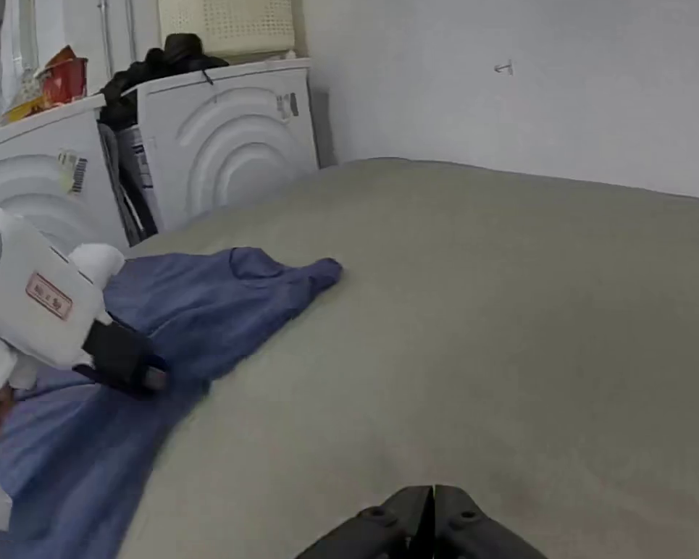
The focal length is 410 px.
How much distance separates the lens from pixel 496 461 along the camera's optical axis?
0.219 metres

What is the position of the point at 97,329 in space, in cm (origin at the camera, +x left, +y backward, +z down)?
(20.4, -29.5, 3.5)

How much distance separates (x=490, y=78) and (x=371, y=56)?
40.2cm

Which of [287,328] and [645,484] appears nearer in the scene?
[645,484]

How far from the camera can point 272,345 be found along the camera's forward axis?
384mm

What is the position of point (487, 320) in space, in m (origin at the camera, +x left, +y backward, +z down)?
(-0.124, -0.357, 0.037)

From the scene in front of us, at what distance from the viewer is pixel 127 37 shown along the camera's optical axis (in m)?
1.451

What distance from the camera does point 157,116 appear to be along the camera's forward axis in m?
0.887

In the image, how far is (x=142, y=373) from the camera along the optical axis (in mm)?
321

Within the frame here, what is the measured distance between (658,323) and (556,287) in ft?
0.380

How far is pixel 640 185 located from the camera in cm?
78.5

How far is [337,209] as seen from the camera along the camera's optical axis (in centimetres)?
76.5

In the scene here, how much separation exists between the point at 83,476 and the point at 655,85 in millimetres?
1133

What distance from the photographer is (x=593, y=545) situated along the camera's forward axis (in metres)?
0.153

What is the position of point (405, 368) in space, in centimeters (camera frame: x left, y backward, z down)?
(-4.4, -31.7, 7.0)

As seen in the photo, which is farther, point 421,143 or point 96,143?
point 421,143

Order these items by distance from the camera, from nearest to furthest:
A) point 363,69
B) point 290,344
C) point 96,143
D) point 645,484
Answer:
point 645,484
point 290,344
point 96,143
point 363,69

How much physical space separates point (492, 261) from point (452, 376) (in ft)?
0.709

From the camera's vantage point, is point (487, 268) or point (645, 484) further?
point (487, 268)

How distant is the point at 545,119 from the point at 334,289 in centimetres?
77.0

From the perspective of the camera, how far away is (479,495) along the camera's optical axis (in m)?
0.201

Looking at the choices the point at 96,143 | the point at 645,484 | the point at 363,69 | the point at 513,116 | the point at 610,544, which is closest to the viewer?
the point at 610,544

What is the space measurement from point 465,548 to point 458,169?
1.024 m
